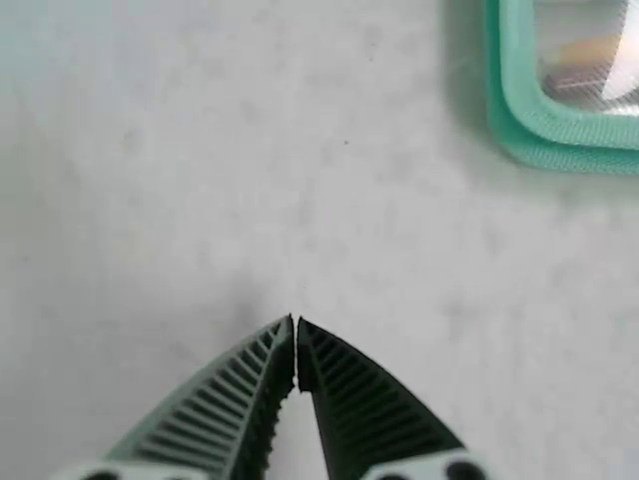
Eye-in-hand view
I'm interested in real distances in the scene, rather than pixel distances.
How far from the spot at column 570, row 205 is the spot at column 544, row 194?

0.5 inches

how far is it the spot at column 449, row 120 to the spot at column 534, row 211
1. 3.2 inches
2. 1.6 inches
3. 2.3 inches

3

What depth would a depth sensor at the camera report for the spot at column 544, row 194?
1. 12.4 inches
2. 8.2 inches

2

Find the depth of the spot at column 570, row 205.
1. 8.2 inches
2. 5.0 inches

1

